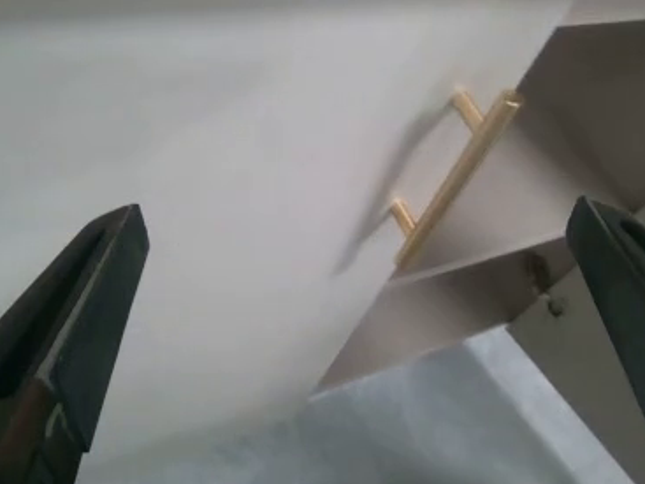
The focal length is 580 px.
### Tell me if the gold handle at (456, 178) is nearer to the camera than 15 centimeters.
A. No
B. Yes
A.

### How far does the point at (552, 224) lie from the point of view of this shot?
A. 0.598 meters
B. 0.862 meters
A.

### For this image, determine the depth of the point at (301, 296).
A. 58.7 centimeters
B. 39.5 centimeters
B.

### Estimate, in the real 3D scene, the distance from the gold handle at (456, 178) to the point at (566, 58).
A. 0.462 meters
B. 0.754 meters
A.

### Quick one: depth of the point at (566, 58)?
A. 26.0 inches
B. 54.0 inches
A.

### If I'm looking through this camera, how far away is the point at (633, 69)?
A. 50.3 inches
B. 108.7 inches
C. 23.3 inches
C.

